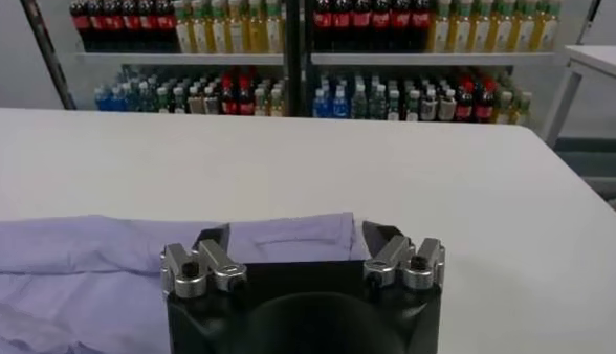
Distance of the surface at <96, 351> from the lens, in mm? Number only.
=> 262
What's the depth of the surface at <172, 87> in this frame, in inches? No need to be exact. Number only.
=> 61
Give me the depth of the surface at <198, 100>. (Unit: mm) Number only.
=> 1459
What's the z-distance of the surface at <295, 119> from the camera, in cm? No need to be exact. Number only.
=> 62
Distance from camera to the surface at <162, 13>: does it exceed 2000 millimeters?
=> no
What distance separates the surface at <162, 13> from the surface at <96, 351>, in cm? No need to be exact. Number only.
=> 137
